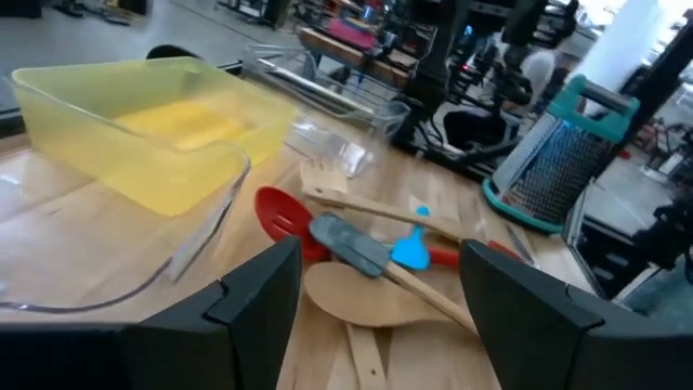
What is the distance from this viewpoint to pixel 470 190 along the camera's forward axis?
677mm

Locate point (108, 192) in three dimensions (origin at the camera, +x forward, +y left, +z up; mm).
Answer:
(324, 225, 6)

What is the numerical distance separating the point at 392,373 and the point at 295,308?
0.216m

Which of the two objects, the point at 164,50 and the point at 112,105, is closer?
the point at 112,105

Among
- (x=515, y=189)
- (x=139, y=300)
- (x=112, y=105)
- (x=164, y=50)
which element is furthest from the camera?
(x=515, y=189)

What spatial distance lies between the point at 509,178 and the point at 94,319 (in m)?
0.626

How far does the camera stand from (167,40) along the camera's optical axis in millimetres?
3076

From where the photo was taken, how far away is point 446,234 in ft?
1.561

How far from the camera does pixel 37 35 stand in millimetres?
2442

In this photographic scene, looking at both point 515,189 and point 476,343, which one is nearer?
point 476,343

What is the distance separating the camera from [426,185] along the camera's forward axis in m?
0.609

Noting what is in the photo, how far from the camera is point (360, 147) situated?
2.101 feet

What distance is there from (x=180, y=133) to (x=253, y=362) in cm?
45.2

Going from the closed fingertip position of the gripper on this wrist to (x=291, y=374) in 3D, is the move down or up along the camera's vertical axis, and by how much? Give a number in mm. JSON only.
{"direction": "down", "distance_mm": 105}

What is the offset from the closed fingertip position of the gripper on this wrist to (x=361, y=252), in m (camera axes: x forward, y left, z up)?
(0.232, -0.001, -0.034)

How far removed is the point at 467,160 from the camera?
29.81 inches

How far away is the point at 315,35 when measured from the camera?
1.753m

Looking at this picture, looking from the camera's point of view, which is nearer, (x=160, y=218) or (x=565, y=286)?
(x=565, y=286)

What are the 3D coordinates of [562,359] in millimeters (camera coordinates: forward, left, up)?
(62, -38, -29)

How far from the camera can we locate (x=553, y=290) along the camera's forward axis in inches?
2.78

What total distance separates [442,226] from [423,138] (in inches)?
13.03

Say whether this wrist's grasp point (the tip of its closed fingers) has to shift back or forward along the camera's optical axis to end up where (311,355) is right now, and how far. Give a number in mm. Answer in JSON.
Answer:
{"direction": "forward", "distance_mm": 154}

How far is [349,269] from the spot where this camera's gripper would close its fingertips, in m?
0.219

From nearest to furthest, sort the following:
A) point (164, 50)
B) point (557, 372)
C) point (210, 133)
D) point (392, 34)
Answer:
point (557, 372) < point (210, 133) < point (164, 50) < point (392, 34)

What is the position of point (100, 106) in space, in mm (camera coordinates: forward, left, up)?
(398, 286, 105)

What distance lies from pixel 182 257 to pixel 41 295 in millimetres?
90

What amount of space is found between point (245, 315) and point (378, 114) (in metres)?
0.676
